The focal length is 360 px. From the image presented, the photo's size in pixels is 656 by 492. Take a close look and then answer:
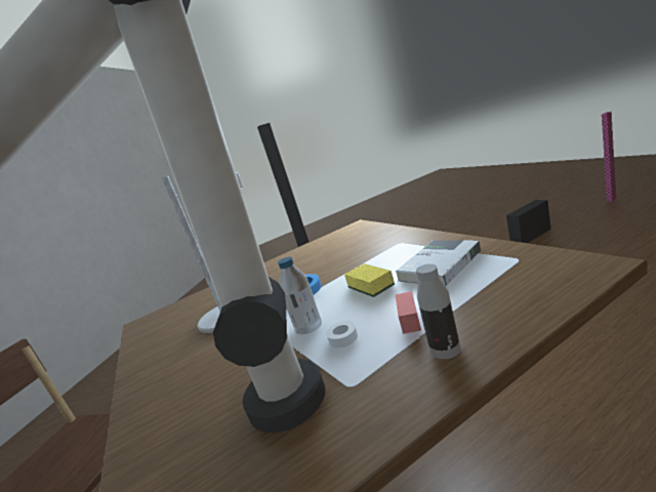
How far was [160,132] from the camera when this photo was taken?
0.415 metres

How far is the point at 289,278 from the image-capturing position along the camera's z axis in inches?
27.75

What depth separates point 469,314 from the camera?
63.3 cm

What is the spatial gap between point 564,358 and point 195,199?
179.6 centimetres

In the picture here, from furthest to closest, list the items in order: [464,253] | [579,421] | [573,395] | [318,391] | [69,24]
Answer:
[573,395] → [579,421] → [464,253] → [318,391] → [69,24]

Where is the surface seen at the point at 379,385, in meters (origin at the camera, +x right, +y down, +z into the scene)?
(0.077, 0.207, 0.532)

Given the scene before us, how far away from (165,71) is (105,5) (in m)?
0.085

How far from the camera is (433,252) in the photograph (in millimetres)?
862

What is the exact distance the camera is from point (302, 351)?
2.225 ft

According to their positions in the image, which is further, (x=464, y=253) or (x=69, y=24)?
(x=464, y=253)

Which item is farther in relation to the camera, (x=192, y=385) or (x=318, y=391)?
(x=192, y=385)

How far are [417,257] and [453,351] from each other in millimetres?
346

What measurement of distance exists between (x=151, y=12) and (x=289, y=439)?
20.99 inches

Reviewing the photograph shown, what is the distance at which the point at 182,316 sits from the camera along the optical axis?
1035 mm

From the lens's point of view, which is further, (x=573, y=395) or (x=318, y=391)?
(x=573, y=395)

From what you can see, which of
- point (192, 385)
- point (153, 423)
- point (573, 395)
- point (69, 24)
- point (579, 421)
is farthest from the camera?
point (573, 395)

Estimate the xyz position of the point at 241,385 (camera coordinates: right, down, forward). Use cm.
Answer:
(-15.3, 24.7, 63.5)

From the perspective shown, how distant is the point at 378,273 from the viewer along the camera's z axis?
816mm

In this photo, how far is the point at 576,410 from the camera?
1.366 m

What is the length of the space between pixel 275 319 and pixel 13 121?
382 millimetres

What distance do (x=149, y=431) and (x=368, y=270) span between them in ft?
1.737

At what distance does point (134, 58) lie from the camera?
39.1 cm

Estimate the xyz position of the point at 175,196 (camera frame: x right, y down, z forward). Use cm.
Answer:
(-35.2, -11.5, 83.2)
